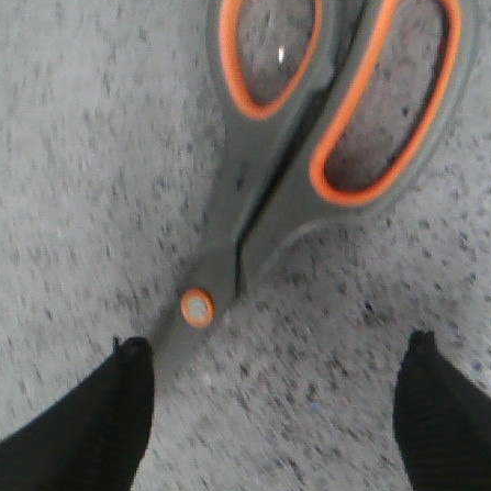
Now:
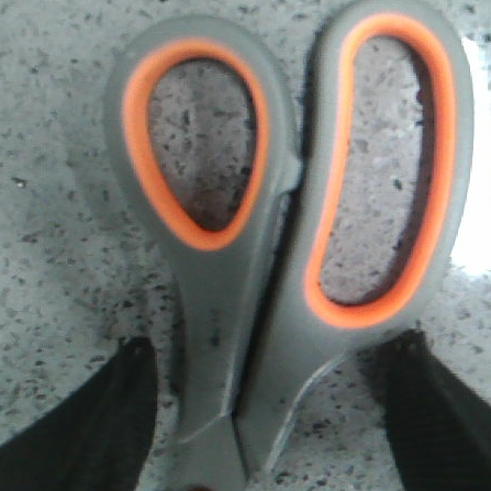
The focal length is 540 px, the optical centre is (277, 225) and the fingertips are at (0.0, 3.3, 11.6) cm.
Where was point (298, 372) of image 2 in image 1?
[289, 223]
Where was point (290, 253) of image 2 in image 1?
[307, 137]
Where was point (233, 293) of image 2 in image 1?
[260, 156]
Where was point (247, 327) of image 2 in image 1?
[264, 185]
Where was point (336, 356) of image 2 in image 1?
[318, 221]
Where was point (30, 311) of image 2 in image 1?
[124, 133]
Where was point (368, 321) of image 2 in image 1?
[347, 202]
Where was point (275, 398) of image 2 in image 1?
[269, 238]
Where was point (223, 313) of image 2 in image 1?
[250, 168]
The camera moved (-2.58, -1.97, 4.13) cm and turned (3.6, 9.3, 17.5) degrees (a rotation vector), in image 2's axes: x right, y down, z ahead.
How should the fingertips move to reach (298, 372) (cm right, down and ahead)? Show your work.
Same point in image 1: (289, 223)
Lens distortion: small
Corrected for the turn = (289, 223) rotated by (-3.6, -9.3, -17.5) degrees = (206, 267)
Shift in y = 267 − 372 = -105 px
Pixels from centre = 267 − 225 = 42 px
Depth = (focal length × move down − pixels from centre × move ahead) ÷ shift = (540 × (-1.97) − 42 × 4.13) ÷ (-105) = (-1063.8 − 173.46) ÷ (-105) = -1237.26 ÷ (-105) = 11.8 cm
Right of the camera = (x − centre x) × depth ÷ focal length = (298 − 277) × 11.8 ÷ 540 = 0.5 cm
Down from the camera = (y − centre y) × depth ÷ focal length = (372 − 225) × 11.8 ÷ 540 = 3.2 cm
Offset = (right, down, depth) − fingertips = (0.5, 3.2, 11.8) − (0.0, 3.3, 11.6) = (0.5, -0.1, 0.2) cm
If I closed now, would that point be between the fingertips? yes
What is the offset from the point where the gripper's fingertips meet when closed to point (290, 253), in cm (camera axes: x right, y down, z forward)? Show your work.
Same point in image 1: (307, 137)
Lens distortion: small
Corrected for the turn = (307, 137) rotated by (-3.6, -9.3, -17.5) degrees = (198, 179)
Shift in x = 198 − 290 = -92 px
Pixels from centre = 198 − 277 = -79 px
Depth = (focal length × move right − pixels from centre × move ahead) ÷ shift = (540 × (-2.58) − (-79) × 4.13) ÷ (-92) = (-1393.2 − (-326.27)) ÷ (-92) = -1066.93 ÷ (-92) = 11.6 cm
Right of the camera = (x − centre x) × depth ÷ focal length = (290 − 277) × 11.6 ÷ 540 = 0.3 cm
Down from the camera = (y − centre y) × depth ÷ focal length = (253 − 225) × 11.6 ÷ 540 = 0.6 cm
Offset = (right, down, depth) − fingertips = (0.3, 0.6, 11.6) − (0.0, 3.3, 11.6) = (0.3, -2.7, 0.0) cm
If I closed now, would that point be between the fingertips? no
